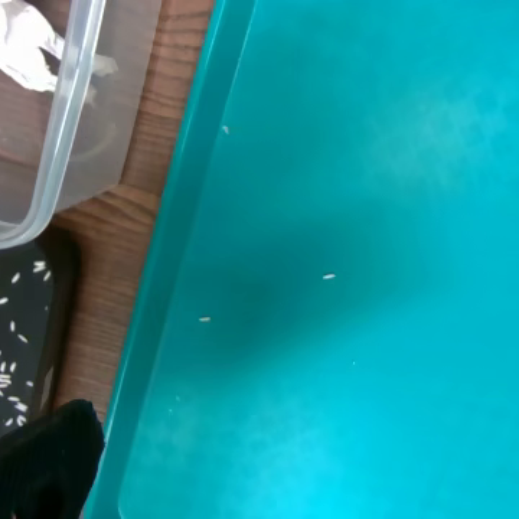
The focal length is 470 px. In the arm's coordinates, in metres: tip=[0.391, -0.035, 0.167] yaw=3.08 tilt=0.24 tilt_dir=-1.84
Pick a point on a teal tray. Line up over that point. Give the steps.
Teal tray: at (493, 157)
Going straight down, the gripper lands at: (306, 255)
Gap right in the picture ≈ 0.101 m
Gap up in the picture ≈ 0.055 m
Picture right, in the arm's axes = (cos(yaw), sin(yaw)) = (cos(3.08), sin(3.08)) = (-0.998, 0.062)
Picture up, in the arm's axes = (-sin(yaw), cos(yaw)) = (-0.062, -0.998)
Move = gap right × picture right + gap up × picture up = 0.101 × (-0.998, 0.062) + 0.055 × (-0.062, -0.998) = (-0.104, -0.049) m
New position = tip + move = (0.391, -0.035) + (-0.104, -0.049) = (0.287, -0.084) m
Length of the move = √((-0.104)² + (-0.049)²) = 0.115 m
Lined up already (within 0.02 m)? 0.115 ≥ 0.02, so no
